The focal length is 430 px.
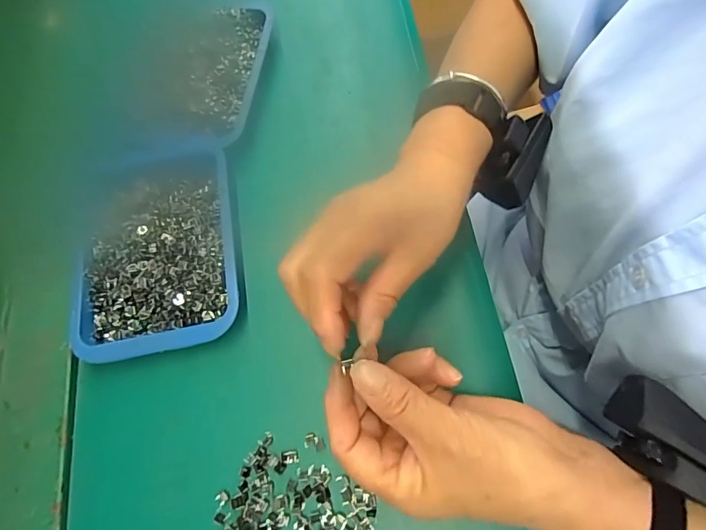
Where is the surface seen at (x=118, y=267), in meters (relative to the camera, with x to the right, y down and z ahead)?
(-0.171, 0.000, 0.324)

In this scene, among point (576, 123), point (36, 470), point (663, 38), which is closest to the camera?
point (663, 38)

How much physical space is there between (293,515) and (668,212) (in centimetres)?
27.6

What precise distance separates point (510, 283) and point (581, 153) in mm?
200

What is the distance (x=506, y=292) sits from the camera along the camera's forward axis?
1.447 ft

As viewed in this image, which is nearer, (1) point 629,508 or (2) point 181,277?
(1) point 629,508

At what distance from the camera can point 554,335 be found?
0.38 meters

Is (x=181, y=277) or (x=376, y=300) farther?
(x=181, y=277)

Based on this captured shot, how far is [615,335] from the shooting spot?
24.8 centimetres

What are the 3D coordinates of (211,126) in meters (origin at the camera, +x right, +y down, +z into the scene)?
(-0.115, -0.113, 0.345)

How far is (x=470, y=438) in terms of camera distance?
209mm

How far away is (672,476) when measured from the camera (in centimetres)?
20.9

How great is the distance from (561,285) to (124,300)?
32.0 cm

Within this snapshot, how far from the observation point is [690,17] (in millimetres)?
179

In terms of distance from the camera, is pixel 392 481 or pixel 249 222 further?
pixel 249 222

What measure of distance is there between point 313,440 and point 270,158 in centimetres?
25.0

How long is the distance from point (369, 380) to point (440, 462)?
4.9cm

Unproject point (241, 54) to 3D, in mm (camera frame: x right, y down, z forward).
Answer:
(-96, -181, 356)

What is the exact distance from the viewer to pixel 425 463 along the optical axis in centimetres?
21.1

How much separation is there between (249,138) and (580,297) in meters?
0.31

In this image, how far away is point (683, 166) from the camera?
0.656 feet

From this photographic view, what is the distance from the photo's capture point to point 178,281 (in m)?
0.31

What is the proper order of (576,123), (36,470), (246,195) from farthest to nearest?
(246,195), (36,470), (576,123)
